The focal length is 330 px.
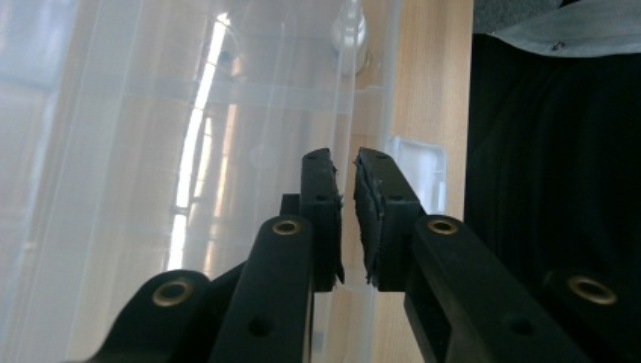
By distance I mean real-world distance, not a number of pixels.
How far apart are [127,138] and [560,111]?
347mm

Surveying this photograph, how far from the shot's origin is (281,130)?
9.84 inches

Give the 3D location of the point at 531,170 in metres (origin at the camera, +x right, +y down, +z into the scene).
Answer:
(0.179, -0.010, 0.277)

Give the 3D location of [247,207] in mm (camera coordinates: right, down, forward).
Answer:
(-55, 19, 244)

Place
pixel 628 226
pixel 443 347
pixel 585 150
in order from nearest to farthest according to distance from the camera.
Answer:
pixel 443 347
pixel 628 226
pixel 585 150

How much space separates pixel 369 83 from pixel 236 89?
0.124 metres

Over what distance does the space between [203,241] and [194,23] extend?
0.168 metres

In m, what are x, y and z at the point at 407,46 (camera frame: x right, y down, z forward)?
(0.082, -0.128, 0.309)

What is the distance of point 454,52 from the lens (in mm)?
305

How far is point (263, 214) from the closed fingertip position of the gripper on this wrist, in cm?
14.4

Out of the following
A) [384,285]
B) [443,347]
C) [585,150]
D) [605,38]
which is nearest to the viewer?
[443,347]

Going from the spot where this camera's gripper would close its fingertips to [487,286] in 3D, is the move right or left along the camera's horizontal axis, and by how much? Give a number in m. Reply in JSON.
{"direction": "right", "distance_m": 0.018}

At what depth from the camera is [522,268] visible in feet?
0.893

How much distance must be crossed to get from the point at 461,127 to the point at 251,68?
7.45 inches

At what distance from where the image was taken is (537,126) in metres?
0.284

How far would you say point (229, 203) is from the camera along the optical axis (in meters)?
0.243

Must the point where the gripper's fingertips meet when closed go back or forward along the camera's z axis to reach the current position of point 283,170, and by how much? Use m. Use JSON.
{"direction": "forward", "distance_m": 0.135}

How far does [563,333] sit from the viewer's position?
0.152ft

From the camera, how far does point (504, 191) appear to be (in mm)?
292

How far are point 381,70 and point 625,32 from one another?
20.2 centimetres

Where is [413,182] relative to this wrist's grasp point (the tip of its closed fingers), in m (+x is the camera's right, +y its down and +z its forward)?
(0.053, -0.002, 0.109)

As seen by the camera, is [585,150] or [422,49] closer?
[585,150]

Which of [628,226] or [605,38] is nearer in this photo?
[628,226]

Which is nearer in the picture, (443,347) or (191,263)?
(443,347)

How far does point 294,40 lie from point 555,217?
249 mm

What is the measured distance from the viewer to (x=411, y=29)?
1.021ft

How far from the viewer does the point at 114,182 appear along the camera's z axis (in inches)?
9.34
